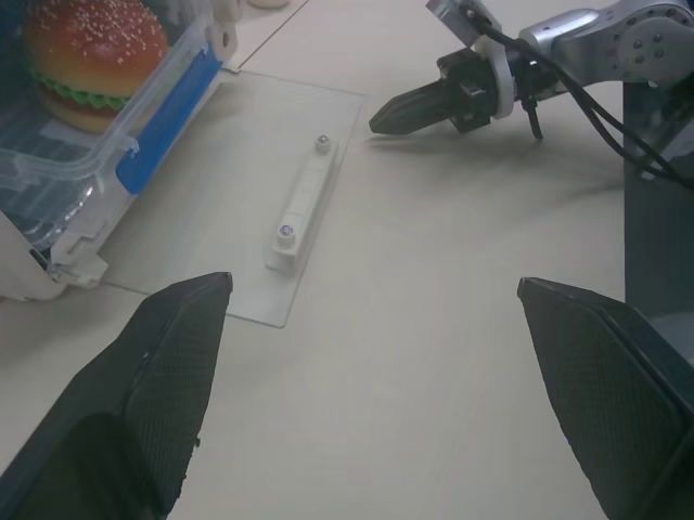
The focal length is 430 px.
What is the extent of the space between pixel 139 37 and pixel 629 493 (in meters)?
0.336

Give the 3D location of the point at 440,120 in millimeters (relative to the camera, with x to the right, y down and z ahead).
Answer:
(79, -119, 358)

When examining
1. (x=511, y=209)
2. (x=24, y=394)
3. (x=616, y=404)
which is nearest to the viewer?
(x=616, y=404)

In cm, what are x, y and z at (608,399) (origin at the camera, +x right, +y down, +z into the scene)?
(4.3, 2.3, 6.9)

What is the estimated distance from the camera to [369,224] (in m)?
0.318

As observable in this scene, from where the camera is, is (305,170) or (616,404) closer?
(616,404)

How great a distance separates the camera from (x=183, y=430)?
72mm

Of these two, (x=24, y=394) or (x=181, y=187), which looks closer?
(x=24, y=394)

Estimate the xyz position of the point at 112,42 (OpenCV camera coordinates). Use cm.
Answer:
(-15.1, -14.1, 27.1)

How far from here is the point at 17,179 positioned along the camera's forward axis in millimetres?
209

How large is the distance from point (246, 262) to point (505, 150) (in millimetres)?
237

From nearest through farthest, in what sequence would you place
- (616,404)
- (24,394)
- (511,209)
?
(616,404)
(24,394)
(511,209)

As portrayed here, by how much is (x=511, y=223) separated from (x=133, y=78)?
28.3cm

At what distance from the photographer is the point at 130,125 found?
0.785 feet

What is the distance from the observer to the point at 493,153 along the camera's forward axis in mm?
363

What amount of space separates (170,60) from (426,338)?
241 millimetres

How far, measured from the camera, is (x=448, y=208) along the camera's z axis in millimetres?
330

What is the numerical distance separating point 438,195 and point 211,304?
0.275 m

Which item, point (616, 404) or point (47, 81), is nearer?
point (616, 404)

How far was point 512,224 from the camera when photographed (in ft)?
1.053

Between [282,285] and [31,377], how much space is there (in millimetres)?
153

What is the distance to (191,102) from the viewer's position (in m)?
0.299

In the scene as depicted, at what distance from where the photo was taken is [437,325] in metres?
0.272
